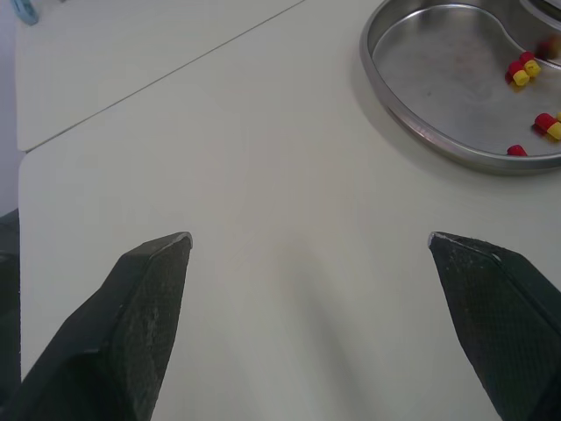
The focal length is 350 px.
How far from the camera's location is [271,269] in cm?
20.7

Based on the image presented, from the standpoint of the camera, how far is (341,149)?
0.763ft

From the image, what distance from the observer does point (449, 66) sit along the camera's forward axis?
24.2 centimetres

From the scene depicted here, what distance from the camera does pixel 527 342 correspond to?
0.206 ft

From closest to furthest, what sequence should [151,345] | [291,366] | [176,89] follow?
[151,345], [291,366], [176,89]

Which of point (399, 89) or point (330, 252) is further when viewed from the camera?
point (399, 89)

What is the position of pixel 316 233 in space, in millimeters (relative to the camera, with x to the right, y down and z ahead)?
(19, 14, 209)

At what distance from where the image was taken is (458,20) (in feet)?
0.817

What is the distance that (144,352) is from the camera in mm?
66

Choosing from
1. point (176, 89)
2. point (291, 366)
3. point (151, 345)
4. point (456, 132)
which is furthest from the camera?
point (176, 89)

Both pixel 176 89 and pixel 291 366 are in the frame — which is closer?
pixel 291 366

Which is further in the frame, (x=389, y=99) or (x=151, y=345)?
(x=389, y=99)

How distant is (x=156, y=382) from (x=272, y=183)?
0.170 metres

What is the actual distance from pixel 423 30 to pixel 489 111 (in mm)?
87

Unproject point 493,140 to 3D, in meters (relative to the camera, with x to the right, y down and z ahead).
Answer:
(0.128, -0.043, 0.210)

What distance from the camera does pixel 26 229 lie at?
0.286 m

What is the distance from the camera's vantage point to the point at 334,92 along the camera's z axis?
0.257 metres

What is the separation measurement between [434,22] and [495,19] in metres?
0.040

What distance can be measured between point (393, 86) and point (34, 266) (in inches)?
12.03

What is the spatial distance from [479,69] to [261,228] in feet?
0.602

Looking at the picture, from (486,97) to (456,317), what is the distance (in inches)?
7.51

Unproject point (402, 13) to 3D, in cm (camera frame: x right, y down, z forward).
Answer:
(9.1, -15.3, 26.3)

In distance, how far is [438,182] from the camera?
0.675ft
